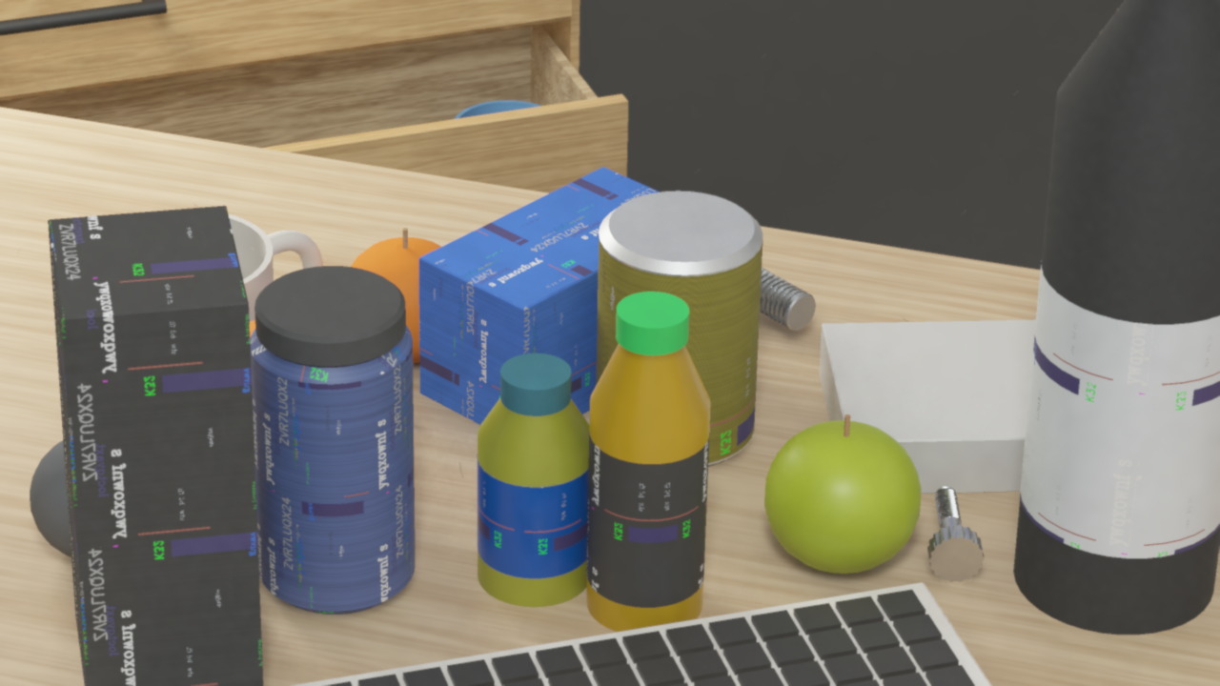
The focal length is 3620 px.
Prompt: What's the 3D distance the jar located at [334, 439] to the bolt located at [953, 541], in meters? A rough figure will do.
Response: 0.3

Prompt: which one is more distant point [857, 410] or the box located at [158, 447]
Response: point [857, 410]

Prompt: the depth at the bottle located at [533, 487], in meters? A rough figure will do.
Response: 1.5

